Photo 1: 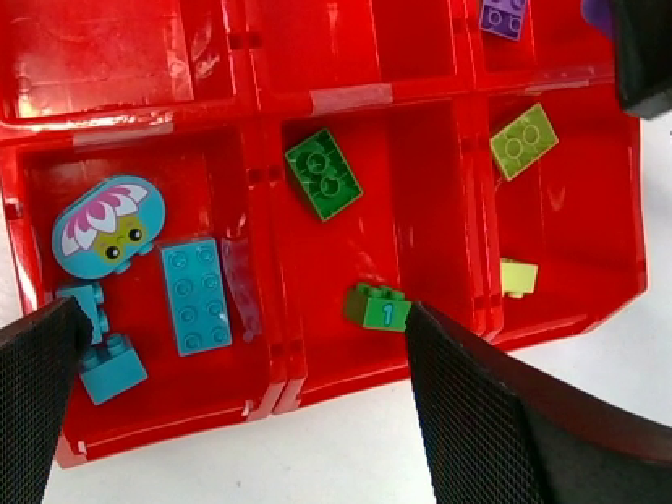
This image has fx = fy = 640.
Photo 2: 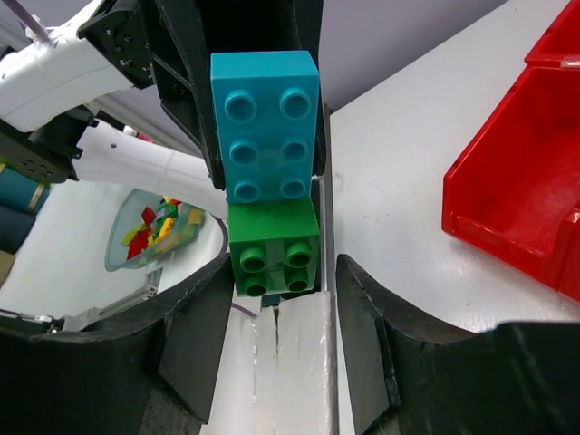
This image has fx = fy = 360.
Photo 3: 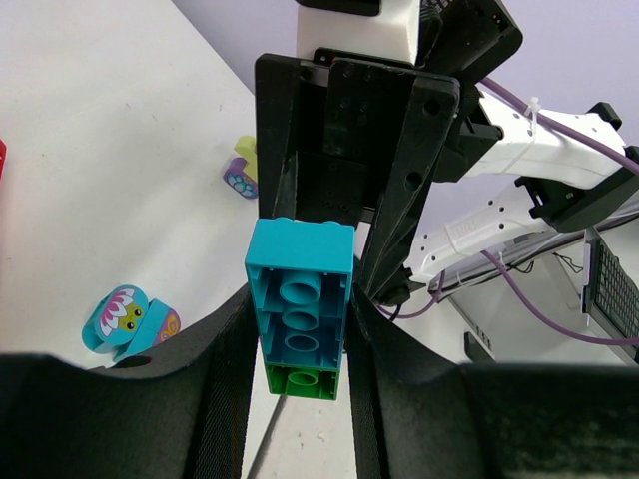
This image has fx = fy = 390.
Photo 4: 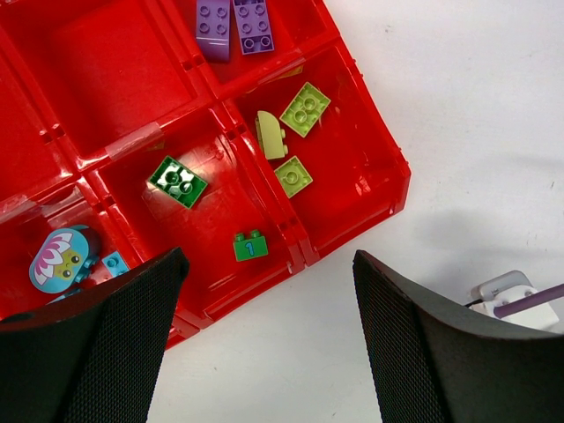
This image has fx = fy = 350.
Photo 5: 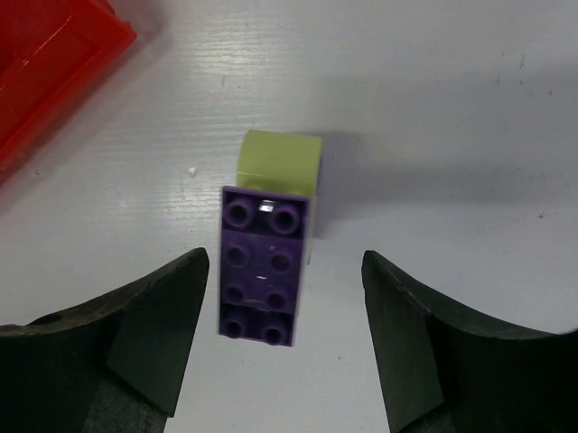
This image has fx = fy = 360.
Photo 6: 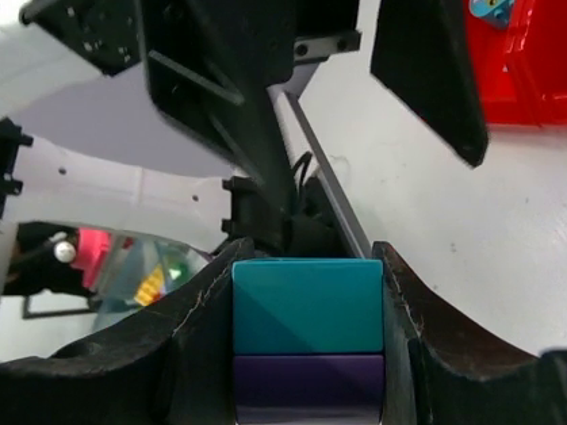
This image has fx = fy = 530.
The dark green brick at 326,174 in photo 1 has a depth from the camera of 38.6 centimeters.
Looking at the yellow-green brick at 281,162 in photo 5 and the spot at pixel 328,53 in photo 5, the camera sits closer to the yellow-green brick at 281,162 in photo 5.
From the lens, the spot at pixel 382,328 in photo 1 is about 39.2 centimeters away.
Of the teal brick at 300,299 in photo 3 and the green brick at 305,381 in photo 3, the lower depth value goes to the teal brick.
